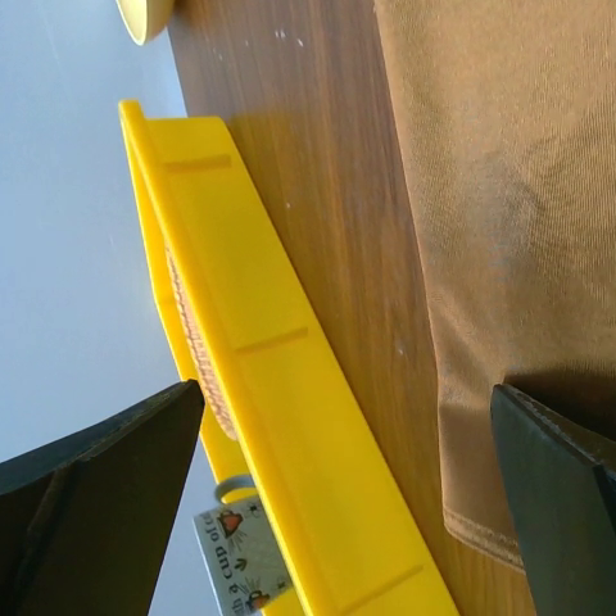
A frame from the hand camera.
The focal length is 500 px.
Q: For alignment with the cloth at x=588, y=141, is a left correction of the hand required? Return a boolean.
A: false
